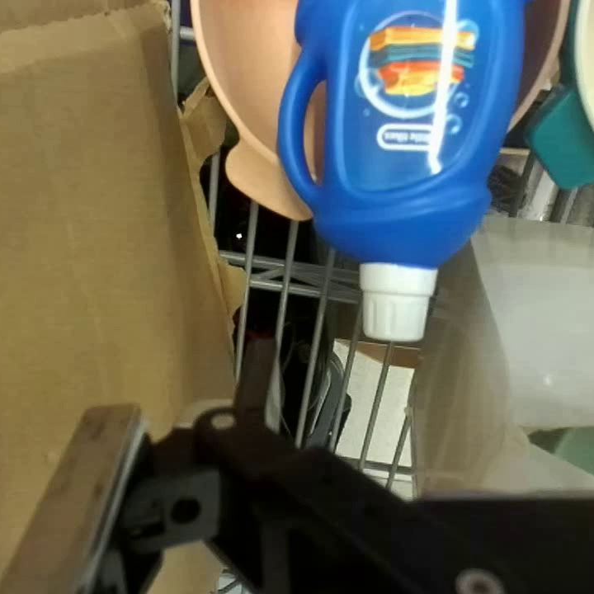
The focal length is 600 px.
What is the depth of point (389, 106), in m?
0.18
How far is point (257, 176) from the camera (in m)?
0.23
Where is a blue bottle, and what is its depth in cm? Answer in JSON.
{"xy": [413, 58], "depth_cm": 17.4}
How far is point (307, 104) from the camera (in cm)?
20.3
